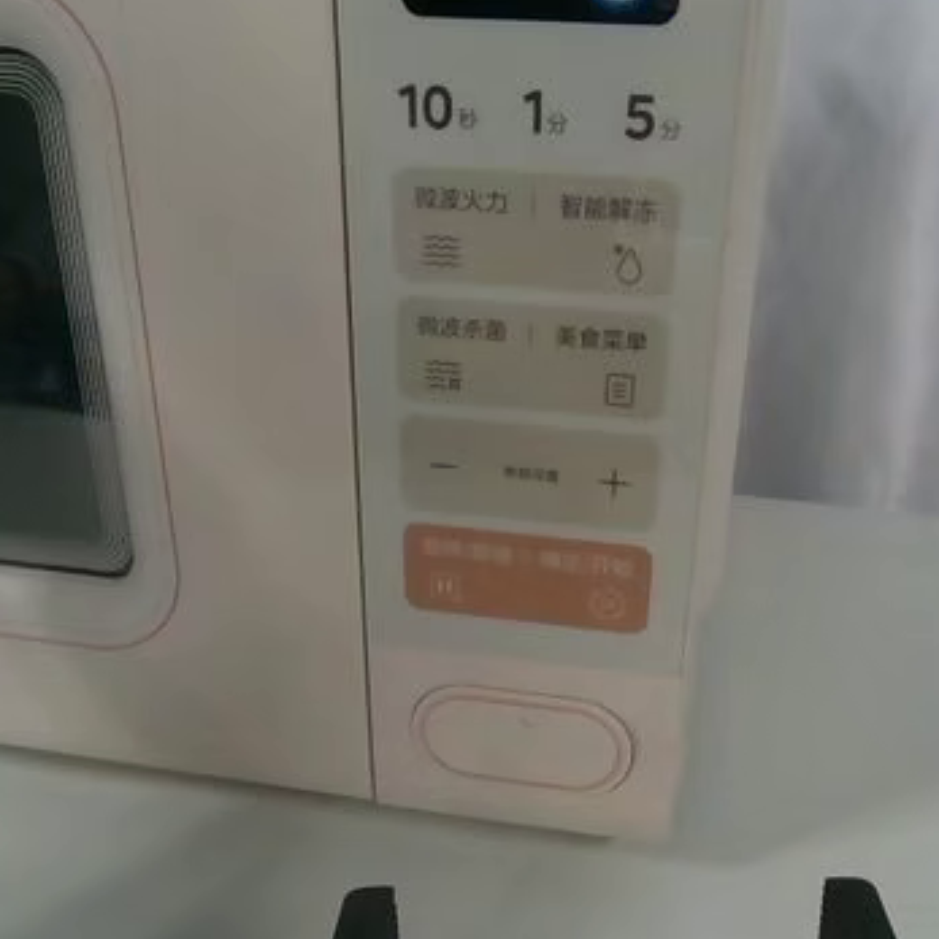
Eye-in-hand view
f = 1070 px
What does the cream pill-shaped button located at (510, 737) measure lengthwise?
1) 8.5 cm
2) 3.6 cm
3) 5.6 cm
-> 3
